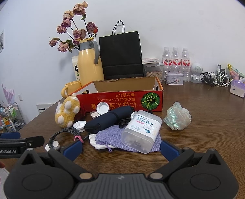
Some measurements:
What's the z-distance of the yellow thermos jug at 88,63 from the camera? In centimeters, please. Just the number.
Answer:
60.5
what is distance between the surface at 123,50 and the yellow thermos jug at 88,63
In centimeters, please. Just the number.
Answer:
22.4
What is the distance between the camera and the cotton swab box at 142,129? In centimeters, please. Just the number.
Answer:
21.7
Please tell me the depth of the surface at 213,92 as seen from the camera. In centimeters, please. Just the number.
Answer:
50.3
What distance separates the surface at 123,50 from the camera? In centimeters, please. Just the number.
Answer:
68.5
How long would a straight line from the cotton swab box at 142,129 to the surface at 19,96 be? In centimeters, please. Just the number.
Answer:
179.3
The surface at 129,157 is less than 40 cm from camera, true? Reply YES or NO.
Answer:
YES
